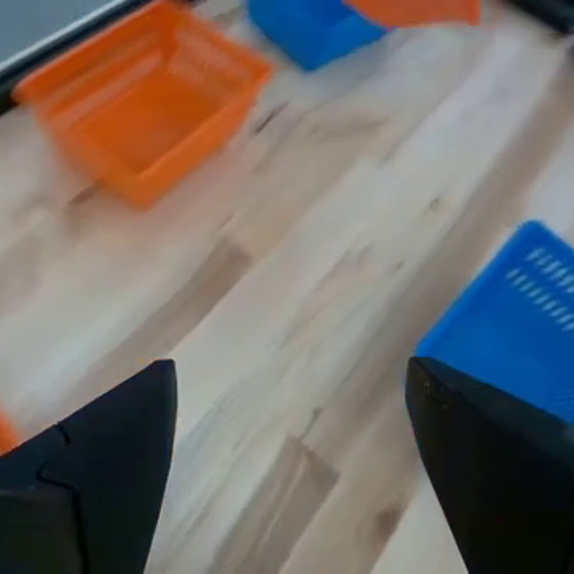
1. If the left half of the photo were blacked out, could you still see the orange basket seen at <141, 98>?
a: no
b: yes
a
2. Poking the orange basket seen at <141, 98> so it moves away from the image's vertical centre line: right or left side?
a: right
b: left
a
